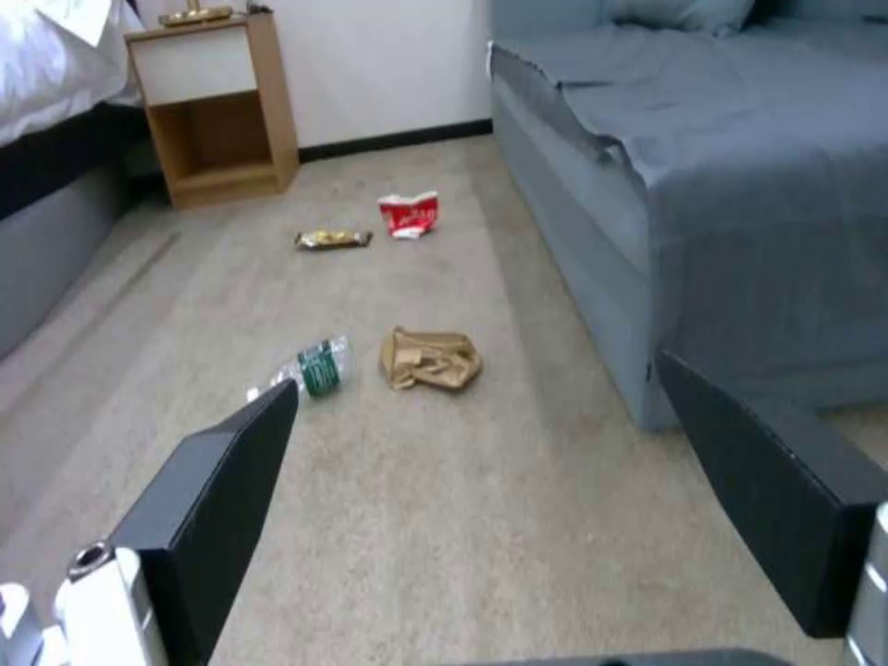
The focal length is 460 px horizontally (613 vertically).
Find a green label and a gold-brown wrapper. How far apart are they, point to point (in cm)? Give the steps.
Green label: at (315, 362), depth ≈ 74.0 cm
Gold-brown wrapper: at (310, 239), depth ≈ 123.6 cm
Gap across the image ≈ 27.0 cm
Depth gap = 123.6 - 74.0 = 49.6 cm
Distance = √(gap across the image² + depth gap²) = √(27.0² + 49.6²) = 56.5 cm
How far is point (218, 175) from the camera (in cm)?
165.7
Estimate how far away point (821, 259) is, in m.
0.467
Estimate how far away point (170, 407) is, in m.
0.799
